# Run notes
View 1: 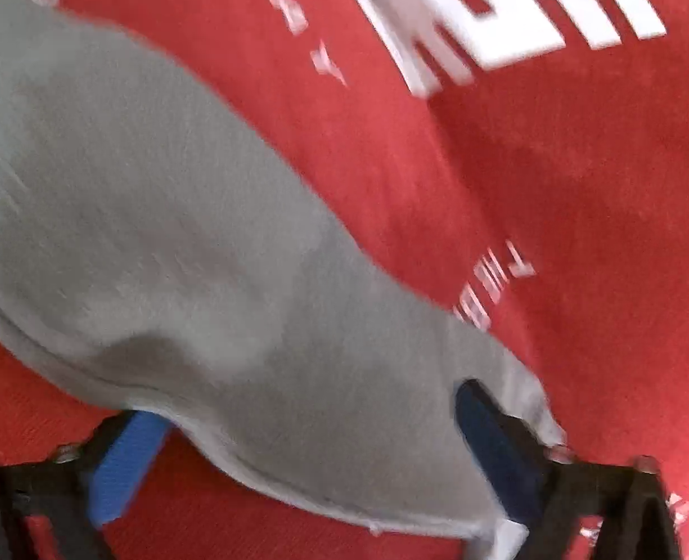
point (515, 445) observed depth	71mm
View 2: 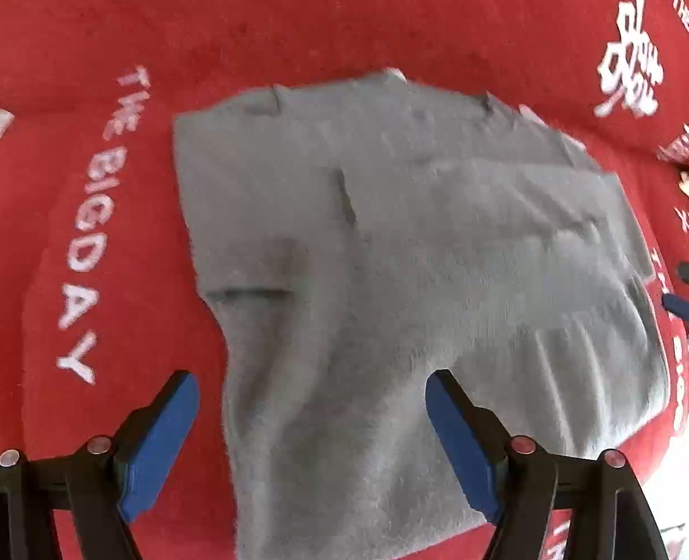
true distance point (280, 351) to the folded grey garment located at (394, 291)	74mm
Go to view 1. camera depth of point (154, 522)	76mm
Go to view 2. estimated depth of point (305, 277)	195mm
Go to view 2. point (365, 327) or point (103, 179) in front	Point (365, 327)
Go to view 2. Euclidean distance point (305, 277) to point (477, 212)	138mm
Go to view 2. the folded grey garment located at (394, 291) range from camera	202mm
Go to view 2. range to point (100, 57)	210mm
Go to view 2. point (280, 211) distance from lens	210mm
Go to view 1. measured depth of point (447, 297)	224mm
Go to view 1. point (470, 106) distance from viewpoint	275mm
